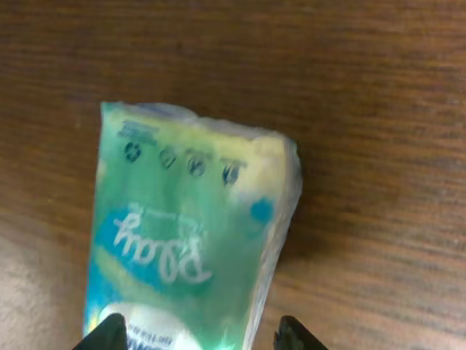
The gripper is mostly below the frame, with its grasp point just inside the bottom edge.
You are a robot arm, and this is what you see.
(1) Say whether the packet is less than 8.5 cm from the pincer tips.
(A) Yes
(B) No
Solution: (A) Yes
